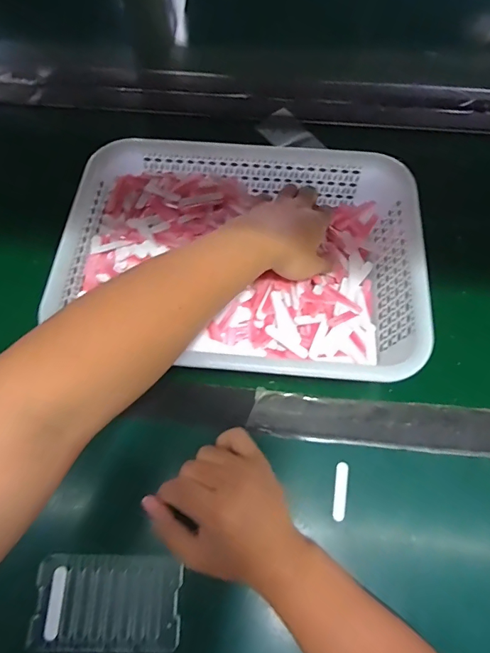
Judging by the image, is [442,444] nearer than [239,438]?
No

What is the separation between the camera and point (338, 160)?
0.470 meters

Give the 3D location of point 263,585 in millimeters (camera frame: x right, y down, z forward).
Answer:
(14, 194, 311)

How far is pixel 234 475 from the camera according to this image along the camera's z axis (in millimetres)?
322

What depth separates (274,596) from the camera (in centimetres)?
31.1

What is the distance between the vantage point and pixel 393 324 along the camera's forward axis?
425 millimetres

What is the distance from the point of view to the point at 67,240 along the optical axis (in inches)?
16.59

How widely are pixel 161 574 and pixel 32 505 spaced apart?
178mm

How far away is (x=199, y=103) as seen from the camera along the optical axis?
2.038 ft

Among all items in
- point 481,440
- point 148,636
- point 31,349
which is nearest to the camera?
point 31,349

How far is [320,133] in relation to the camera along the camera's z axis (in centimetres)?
59.8

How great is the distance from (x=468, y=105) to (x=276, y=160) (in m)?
0.346

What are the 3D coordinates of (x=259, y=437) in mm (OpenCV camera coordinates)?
(15, 111, 415)

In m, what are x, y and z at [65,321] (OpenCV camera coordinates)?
(-0.110, -0.003, 0.255)

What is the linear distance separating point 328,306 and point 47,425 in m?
0.314

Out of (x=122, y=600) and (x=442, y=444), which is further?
(x=442, y=444)

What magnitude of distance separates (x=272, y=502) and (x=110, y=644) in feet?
0.585

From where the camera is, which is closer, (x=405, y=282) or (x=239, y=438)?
(x=239, y=438)

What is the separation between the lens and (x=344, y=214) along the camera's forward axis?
19.56 inches

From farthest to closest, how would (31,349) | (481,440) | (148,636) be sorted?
(481,440) → (148,636) → (31,349)

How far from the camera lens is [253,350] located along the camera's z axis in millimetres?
413

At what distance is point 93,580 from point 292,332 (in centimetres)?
28.7

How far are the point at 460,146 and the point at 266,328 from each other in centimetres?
39.1
